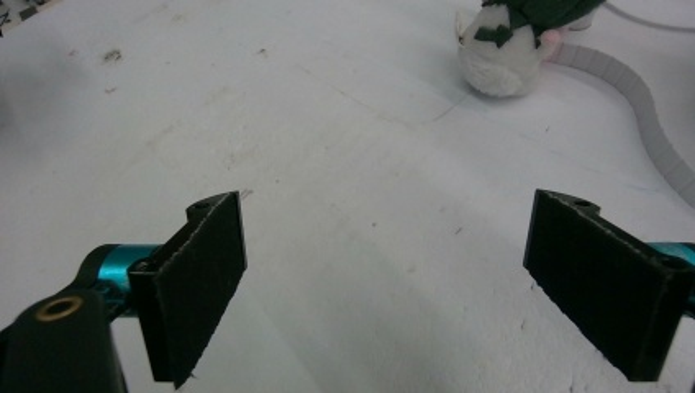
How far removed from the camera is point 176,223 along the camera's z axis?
21.2 cm

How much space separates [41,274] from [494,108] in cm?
29.3

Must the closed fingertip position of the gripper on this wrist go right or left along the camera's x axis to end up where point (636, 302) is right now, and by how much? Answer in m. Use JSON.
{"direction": "right", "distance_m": 0.047}

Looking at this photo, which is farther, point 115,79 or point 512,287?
point 115,79

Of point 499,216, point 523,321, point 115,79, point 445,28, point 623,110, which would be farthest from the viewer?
point 115,79

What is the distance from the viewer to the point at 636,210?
0.18m

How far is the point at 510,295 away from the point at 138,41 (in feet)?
1.25

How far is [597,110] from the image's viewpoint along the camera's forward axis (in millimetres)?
214

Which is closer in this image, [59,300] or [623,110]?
[59,300]

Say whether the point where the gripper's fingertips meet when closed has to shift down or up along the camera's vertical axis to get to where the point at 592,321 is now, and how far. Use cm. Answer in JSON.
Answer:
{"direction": "down", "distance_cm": 2.1}

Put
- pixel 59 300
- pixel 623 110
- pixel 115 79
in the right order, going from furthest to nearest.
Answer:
pixel 115 79 > pixel 623 110 > pixel 59 300

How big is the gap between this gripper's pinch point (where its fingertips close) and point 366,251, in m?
0.08

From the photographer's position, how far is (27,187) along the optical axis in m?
0.25

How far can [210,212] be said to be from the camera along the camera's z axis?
0.283 ft

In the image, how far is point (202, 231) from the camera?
0.08 metres

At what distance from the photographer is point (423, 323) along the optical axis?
0.16 m

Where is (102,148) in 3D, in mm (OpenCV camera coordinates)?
(-182, -36, 263)

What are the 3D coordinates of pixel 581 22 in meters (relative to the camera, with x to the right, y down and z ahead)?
(0.154, -0.114, 0.232)

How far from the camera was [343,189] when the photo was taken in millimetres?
209

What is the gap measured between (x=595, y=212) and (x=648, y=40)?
0.21 meters

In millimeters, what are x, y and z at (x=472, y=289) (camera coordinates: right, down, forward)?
(59, 44, 168)

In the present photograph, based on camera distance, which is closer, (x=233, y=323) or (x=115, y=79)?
(x=233, y=323)

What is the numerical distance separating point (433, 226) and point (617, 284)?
116 mm

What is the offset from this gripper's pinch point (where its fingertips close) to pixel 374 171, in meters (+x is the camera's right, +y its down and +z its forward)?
(0.008, -0.021, 0.100)

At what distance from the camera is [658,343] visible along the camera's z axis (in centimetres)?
6.7

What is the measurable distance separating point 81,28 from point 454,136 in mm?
410

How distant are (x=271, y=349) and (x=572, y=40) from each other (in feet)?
0.85
